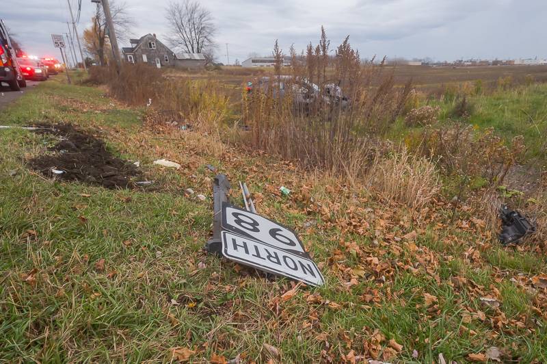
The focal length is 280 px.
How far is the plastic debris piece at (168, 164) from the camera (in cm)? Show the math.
Endpoints: (154, 160), (180, 167)
Actual span ≈ 39.1 cm
Apparent span = √((180 - 154)² + (167 - 160)²) = 27 px
Depth = focal length × actual span / apparent span = 280 × 39.1 / 27 = 405.5 cm
